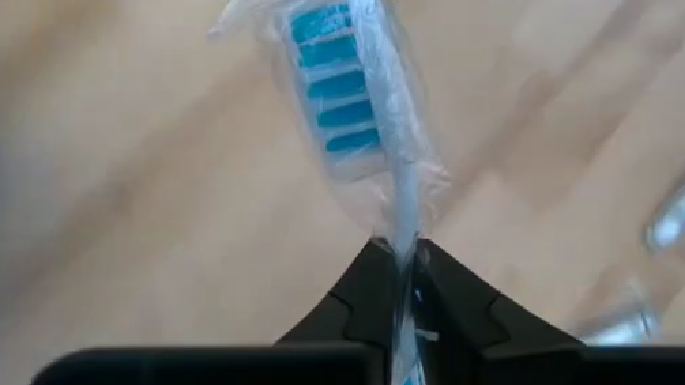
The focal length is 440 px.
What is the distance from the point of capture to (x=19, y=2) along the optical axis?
0.741 feet

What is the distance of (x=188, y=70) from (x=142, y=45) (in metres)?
0.026

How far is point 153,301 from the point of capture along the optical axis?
8.47 inches

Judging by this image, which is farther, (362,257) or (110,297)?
(110,297)

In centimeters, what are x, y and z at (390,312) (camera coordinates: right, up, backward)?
(0.8, -1.9, -7.1)

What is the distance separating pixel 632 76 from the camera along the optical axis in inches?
11.02

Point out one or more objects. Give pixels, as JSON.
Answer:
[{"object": "wrapped toothbrush", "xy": [347, 99]}]

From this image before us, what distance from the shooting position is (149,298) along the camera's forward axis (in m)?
0.215

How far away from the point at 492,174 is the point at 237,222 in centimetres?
14.5

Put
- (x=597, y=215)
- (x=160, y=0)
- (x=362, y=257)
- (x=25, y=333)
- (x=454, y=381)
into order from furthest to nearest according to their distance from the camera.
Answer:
(x=597, y=215) → (x=160, y=0) → (x=25, y=333) → (x=362, y=257) → (x=454, y=381)

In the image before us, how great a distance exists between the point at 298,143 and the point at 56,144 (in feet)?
0.385

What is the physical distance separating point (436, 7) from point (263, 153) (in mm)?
138

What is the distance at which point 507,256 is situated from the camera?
0.247 m

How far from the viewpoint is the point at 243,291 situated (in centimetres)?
22.2

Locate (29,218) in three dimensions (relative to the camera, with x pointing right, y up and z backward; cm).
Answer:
(-14.7, -1.2, -21.2)

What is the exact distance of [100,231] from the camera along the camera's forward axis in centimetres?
21.6

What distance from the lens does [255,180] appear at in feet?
0.759

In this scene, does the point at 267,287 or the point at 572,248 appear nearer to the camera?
the point at 267,287
